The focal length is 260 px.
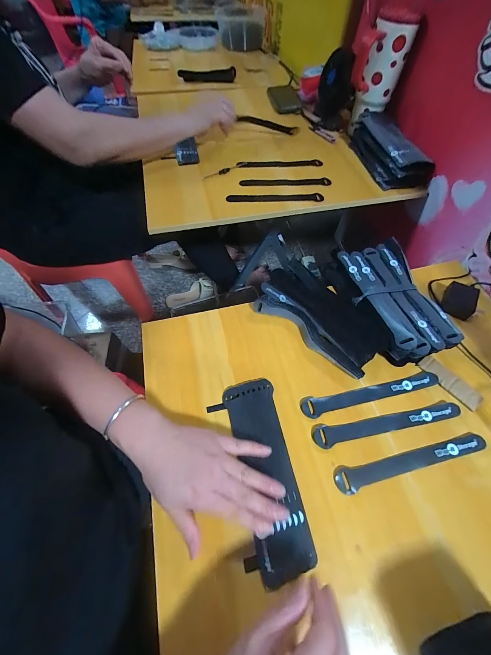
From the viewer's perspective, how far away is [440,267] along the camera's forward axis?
524 mm

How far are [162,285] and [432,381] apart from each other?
101.4cm

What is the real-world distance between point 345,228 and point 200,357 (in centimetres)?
116.1

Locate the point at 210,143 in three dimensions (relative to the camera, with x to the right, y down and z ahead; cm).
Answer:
(-9.1, -48.5, 67.6)

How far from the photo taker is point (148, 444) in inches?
11.39

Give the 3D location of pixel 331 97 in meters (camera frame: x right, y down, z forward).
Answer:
(0.272, -0.732, 0.799)

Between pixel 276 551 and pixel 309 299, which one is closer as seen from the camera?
pixel 276 551

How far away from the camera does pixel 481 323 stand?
46.4 cm

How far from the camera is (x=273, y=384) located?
37.3 cm

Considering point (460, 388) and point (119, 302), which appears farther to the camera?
point (119, 302)

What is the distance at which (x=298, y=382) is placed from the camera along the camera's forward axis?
0.379m

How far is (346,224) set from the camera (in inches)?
49.22

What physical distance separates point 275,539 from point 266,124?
90.9 cm

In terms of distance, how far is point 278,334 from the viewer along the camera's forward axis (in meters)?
0.419

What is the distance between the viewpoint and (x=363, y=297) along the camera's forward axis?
42.0cm

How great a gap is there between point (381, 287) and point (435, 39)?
0.739m

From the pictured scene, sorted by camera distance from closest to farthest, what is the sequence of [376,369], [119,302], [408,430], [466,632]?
1. [466,632]
2. [408,430]
3. [376,369]
4. [119,302]

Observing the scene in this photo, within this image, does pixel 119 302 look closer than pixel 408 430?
No

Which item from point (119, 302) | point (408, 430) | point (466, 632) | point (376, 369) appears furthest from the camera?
point (119, 302)

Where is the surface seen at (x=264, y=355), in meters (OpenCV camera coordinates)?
(0.028, 0.041, 0.398)

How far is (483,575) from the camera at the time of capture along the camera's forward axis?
286mm

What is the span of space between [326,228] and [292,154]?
25.57 inches

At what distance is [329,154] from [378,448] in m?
0.695
